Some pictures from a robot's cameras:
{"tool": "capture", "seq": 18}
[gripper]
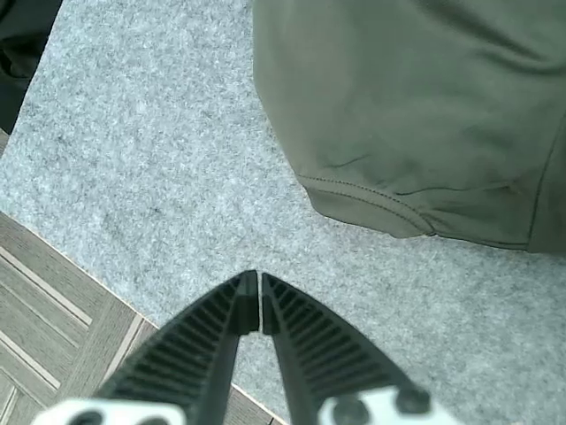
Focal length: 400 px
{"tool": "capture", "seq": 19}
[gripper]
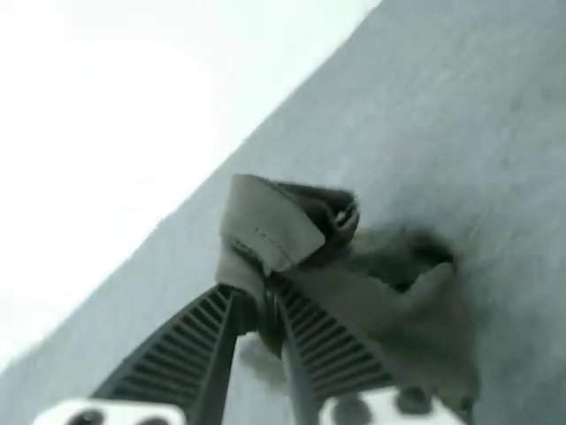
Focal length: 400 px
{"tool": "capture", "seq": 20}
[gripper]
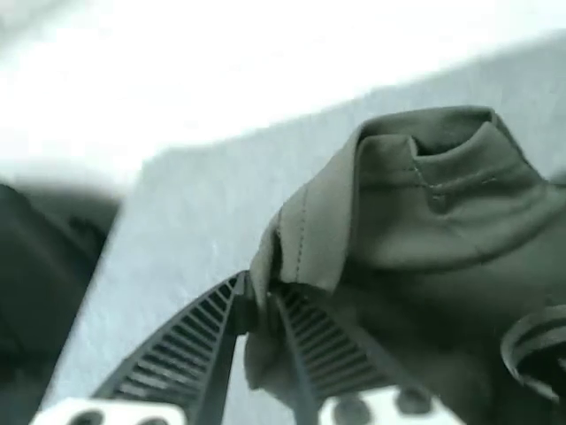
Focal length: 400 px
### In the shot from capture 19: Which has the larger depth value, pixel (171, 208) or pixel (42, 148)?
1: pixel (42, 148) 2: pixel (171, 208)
2

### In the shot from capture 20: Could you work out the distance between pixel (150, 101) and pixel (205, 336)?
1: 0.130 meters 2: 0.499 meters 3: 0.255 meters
2

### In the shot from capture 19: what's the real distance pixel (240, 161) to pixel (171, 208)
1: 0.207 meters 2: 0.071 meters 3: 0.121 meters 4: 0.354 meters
3

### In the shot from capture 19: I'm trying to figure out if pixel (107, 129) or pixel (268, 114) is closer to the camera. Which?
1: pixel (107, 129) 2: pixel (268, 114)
1

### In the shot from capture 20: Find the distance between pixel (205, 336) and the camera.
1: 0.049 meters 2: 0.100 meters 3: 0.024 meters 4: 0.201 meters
2

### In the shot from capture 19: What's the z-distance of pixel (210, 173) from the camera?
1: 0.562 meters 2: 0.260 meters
1

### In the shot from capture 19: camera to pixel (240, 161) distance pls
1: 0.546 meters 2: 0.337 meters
1

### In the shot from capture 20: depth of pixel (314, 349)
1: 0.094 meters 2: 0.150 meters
1

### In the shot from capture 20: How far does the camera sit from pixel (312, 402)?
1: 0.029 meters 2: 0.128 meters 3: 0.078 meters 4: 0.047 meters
3

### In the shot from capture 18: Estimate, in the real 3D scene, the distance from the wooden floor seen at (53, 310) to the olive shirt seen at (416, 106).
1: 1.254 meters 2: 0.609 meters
1

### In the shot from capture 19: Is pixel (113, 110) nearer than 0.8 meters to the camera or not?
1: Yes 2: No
1

